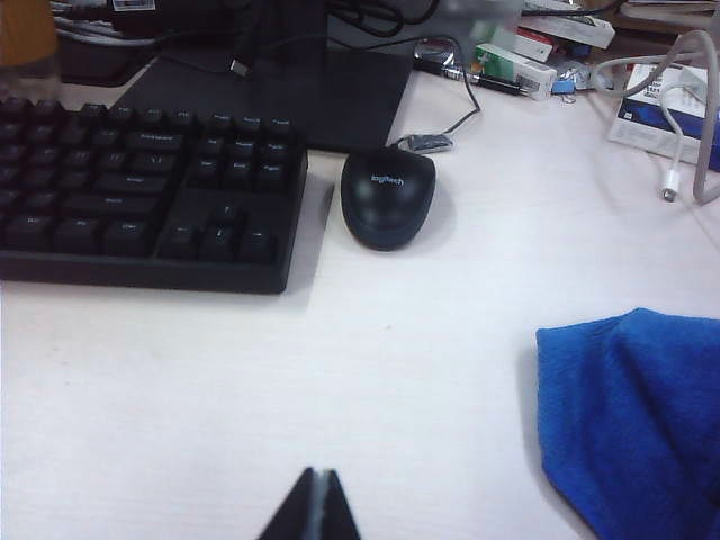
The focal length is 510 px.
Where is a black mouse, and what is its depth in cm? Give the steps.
Position in the image: (388, 182)
Edge pixels: (341, 199), (431, 199)
Apparent size = 431 − 341 = 90 px
Real size ≈ 5.6 cm
Distance = focal length × real size / apparent size = 510 × 5.6 / 90 = 31.7 cm
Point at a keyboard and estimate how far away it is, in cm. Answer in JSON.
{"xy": [120, 196], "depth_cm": 28.0}
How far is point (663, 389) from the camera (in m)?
0.211
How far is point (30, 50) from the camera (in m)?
0.374
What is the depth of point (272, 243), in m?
0.270
